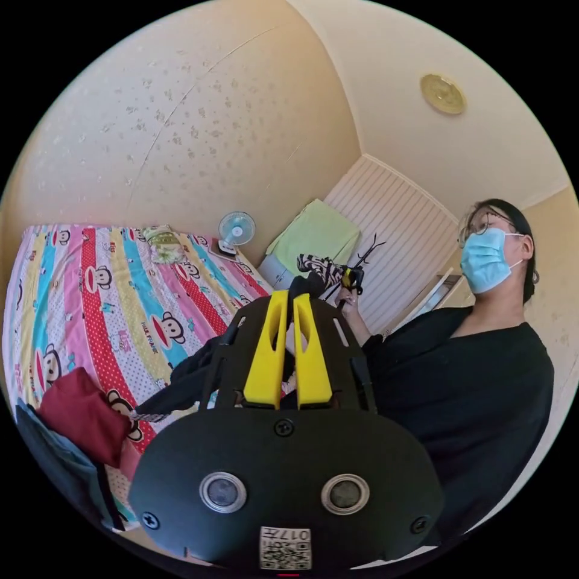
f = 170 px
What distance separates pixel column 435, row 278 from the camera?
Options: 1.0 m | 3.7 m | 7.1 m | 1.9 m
1.9 m
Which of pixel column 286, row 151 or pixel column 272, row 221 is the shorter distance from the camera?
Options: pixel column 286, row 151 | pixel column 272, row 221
pixel column 286, row 151
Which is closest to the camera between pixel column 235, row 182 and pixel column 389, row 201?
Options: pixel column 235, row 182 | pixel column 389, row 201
pixel column 235, row 182
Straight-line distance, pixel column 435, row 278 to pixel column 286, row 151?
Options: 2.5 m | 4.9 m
2.5 m
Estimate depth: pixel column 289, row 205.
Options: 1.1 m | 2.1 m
2.1 m
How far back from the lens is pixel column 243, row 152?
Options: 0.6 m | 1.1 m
1.1 m
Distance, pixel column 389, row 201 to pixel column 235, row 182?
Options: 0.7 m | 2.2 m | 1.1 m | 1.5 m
2.2 m
